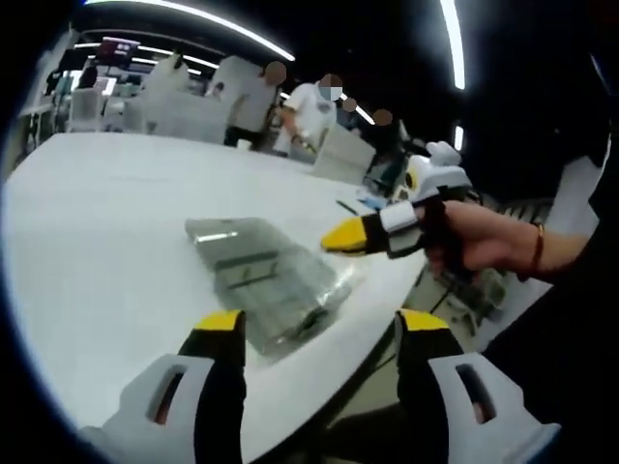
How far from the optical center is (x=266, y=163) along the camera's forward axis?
106.3 centimetres

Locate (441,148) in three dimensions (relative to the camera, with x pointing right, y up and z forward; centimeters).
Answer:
(14.8, 9.2, 20.2)

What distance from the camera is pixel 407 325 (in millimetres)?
86

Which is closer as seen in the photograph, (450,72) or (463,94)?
(450,72)

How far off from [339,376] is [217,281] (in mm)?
190

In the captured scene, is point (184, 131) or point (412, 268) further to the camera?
point (184, 131)

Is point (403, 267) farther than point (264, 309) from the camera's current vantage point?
Yes

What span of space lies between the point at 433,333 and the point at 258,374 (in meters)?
0.179

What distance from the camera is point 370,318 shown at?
31.6cm

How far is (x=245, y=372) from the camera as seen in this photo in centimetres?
16.0

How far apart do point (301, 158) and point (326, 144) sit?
0.500m

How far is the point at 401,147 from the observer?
2082 mm

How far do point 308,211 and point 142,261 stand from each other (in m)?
0.504

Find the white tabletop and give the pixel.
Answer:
(96, 242)

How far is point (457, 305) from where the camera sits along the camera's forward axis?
6.923 ft

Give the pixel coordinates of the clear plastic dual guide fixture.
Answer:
[271, 280]

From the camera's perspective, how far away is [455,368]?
0.048 m

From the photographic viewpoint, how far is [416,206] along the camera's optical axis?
0.602 feet

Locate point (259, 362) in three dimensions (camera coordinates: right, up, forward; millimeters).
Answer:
(-62, -148, 178)
